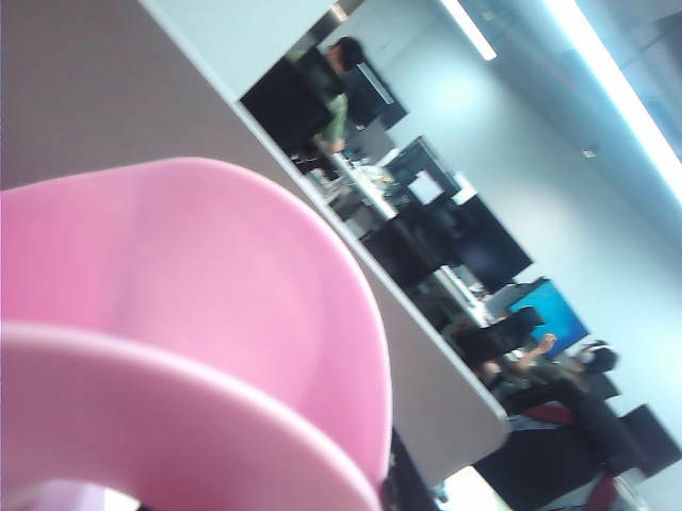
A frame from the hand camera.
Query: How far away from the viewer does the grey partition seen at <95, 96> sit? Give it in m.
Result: ~0.51 metres
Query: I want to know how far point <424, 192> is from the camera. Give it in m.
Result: ~3.35 metres
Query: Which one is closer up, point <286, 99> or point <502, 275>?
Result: point <286, 99>
